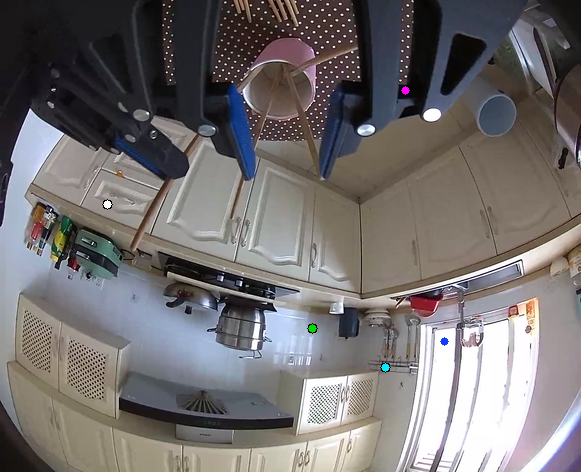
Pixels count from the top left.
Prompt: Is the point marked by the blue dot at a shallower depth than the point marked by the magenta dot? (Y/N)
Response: N.

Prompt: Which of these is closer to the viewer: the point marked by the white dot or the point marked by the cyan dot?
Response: The point marked by the white dot.

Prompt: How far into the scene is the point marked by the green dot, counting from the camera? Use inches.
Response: 67.8 in.

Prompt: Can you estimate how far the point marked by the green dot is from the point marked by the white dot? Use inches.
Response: 66.2 in.

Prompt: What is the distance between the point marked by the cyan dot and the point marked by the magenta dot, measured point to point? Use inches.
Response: 77.7 in.

